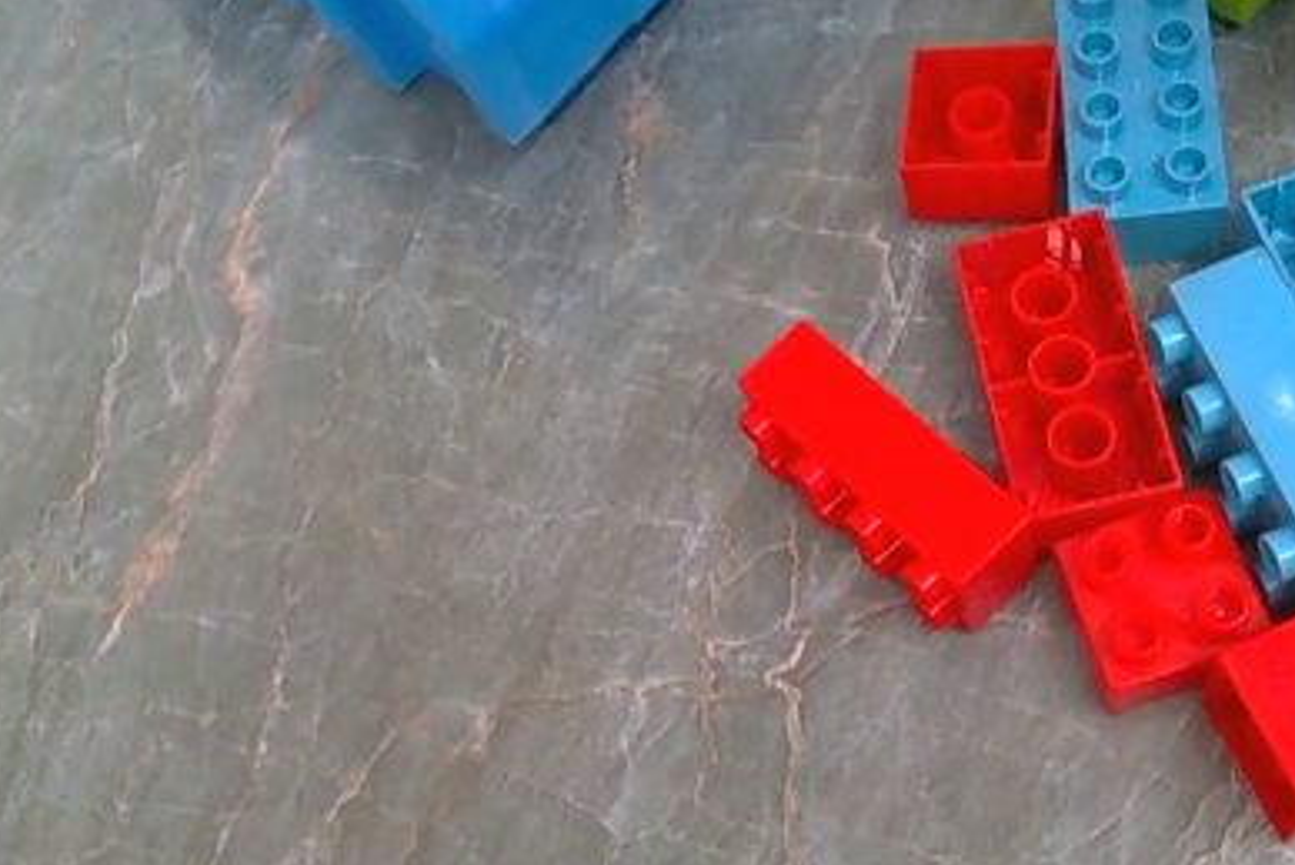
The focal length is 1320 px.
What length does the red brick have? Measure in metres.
0.068 metres.
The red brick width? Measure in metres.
0.025 metres.
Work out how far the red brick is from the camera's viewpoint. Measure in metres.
0.251 metres.
